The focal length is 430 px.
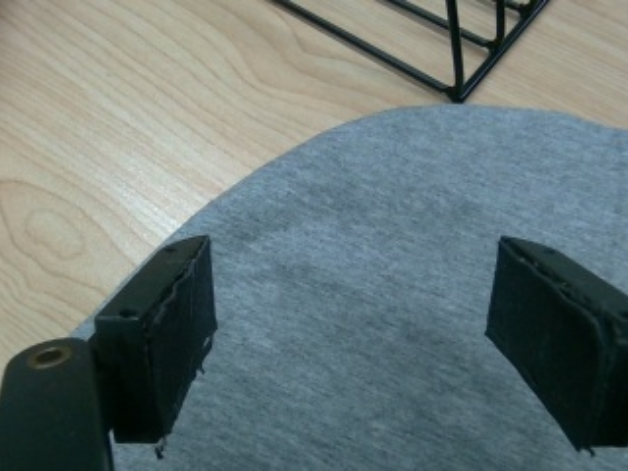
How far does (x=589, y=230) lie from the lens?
0.139m

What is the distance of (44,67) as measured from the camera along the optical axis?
17.5 cm

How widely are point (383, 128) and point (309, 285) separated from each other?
0.063 meters

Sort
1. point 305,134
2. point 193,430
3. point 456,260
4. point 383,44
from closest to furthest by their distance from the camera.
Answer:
1. point 193,430
2. point 456,260
3. point 305,134
4. point 383,44

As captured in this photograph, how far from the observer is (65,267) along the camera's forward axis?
0.136 meters

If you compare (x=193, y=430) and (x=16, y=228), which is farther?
(x=16, y=228)

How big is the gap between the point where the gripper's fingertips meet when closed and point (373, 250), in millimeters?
25

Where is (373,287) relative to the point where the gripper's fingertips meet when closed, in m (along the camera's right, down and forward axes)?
(0.009, 0.009, 0.018)

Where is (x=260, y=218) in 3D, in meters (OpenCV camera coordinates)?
(-0.017, -0.005, 0.136)

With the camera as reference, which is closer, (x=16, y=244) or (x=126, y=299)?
(x=126, y=299)

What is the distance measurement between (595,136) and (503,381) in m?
0.098

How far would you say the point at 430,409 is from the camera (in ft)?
0.380

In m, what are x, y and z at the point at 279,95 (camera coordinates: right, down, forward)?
(-0.013, -0.056, 0.169)

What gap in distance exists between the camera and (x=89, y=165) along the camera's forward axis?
0.504 feet

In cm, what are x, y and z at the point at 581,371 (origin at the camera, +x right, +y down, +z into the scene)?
(4.2, 2.2, 6.7)

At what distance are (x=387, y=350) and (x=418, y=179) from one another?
0.192 ft

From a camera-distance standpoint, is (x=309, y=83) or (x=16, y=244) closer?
(x=16, y=244)

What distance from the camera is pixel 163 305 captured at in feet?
0.221

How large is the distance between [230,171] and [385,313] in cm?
7.3

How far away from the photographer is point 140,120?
163 millimetres

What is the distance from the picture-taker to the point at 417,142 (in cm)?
15.0

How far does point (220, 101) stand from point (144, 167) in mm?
40

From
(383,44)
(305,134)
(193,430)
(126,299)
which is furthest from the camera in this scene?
(383,44)

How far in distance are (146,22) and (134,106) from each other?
0.049m

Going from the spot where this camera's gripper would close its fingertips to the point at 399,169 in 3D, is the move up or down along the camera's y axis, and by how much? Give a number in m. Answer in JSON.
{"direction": "up", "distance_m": 0.029}

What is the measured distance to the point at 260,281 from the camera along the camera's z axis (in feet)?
0.430

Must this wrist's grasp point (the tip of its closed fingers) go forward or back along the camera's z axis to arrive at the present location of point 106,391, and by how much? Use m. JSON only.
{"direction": "back", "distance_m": 0.049}
